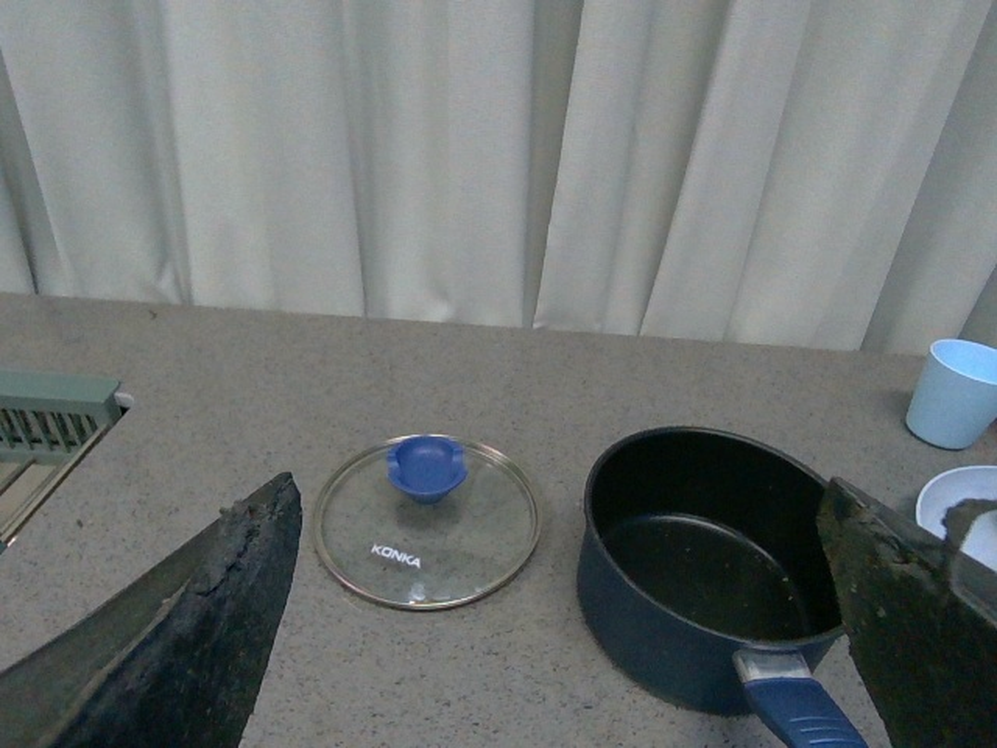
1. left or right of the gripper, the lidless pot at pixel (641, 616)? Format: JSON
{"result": "right"}
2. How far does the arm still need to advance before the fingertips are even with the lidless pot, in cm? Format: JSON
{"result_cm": 14.8}
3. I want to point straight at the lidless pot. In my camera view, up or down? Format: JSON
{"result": "down"}
